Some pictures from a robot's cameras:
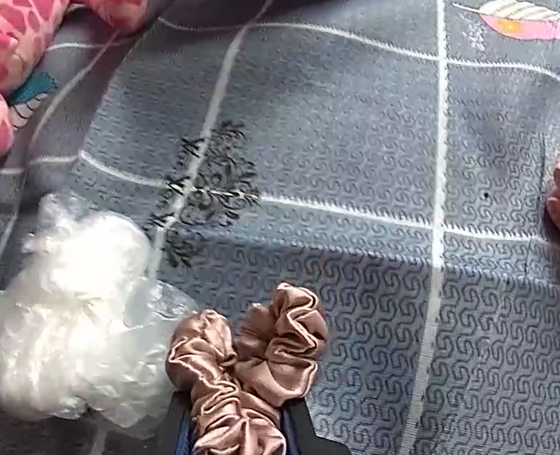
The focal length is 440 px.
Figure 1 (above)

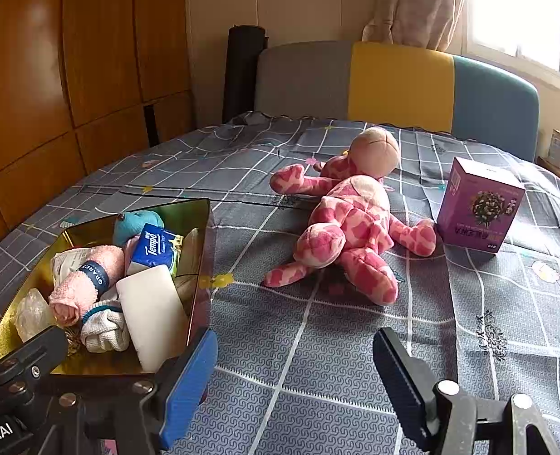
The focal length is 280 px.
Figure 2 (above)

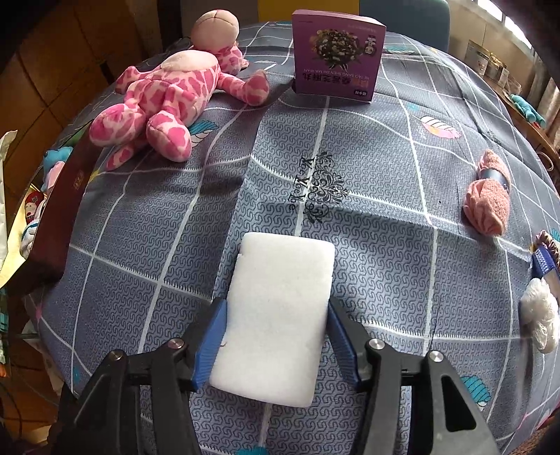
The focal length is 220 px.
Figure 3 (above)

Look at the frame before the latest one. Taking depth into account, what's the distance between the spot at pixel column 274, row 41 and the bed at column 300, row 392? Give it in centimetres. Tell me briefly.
Approximately 136.1 cm.
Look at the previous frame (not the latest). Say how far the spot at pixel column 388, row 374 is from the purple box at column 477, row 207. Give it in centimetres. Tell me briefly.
~32.2 cm
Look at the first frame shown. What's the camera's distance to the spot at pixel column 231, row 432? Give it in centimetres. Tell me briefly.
9.2 cm or so.
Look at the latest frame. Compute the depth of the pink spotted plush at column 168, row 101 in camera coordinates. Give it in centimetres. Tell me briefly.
Approximately 16.0 cm.
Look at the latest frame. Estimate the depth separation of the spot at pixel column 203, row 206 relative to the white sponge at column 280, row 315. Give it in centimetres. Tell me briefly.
My estimate is 5.3 cm.
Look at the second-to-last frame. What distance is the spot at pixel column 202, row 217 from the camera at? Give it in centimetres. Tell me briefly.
About 39.0 cm.
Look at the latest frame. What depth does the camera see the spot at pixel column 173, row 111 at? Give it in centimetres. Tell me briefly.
Depth: 16.5 cm.
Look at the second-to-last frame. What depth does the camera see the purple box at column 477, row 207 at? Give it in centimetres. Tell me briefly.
The depth is 30.3 cm.
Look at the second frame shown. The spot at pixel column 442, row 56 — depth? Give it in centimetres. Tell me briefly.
Approximately 74.2 cm.
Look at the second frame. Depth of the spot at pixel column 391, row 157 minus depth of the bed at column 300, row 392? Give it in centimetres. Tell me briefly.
That's about 15.9 cm.
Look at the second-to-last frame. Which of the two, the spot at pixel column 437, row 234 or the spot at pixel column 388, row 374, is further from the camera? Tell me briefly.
That's the spot at pixel column 437, row 234.
